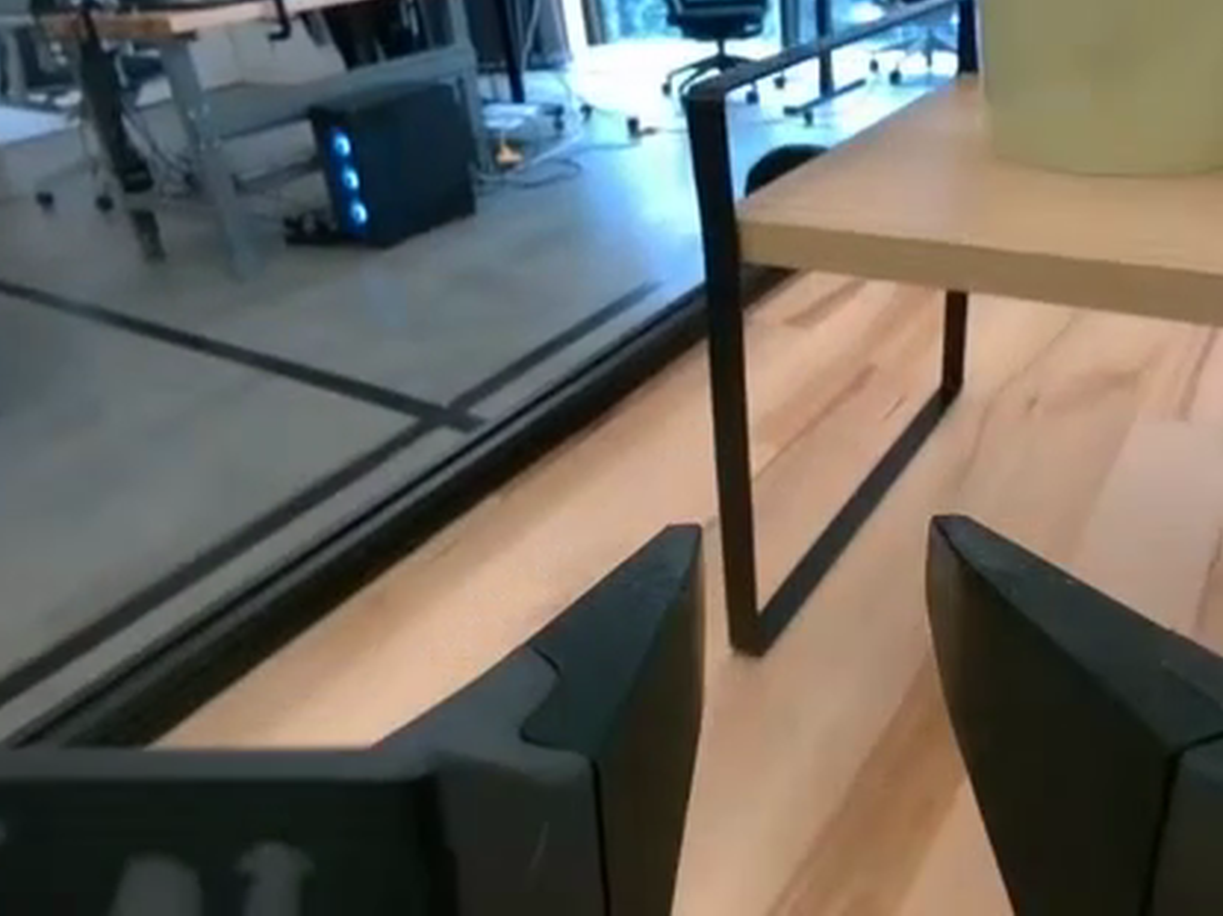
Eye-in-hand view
**To pick up the computer tower at (396,139), how wide is it across?**
It measures about 0.51 m.

